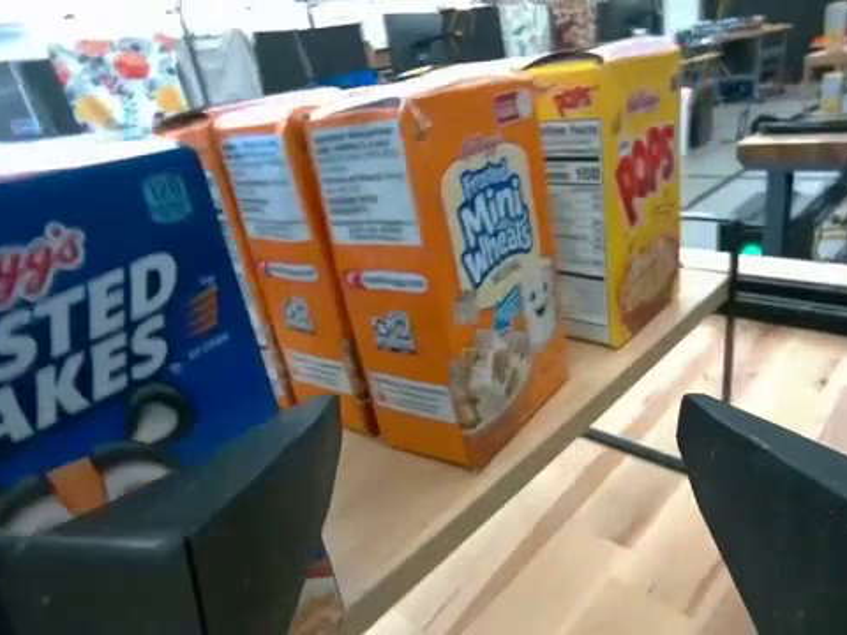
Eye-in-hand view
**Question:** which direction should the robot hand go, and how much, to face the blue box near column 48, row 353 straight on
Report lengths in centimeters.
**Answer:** left by 8.1, up by 1.7

